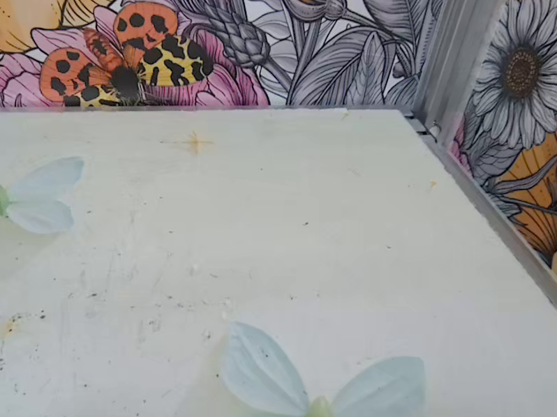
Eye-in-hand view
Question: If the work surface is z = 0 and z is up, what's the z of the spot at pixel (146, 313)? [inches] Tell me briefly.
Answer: It's 0.0 inches up.

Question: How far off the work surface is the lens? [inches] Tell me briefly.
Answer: The camera is at 7.9 inches.

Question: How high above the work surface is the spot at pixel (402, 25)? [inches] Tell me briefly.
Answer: It's 2.2 inches up.

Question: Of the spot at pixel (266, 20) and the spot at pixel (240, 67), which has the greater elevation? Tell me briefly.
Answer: It's the spot at pixel (266, 20).

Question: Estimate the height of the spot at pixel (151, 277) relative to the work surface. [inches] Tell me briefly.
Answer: It's 0.0 inches up.

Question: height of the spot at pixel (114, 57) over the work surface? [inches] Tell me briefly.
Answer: It's 0.9 inches up.

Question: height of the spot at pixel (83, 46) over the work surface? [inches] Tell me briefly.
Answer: Its height is 1.3 inches.

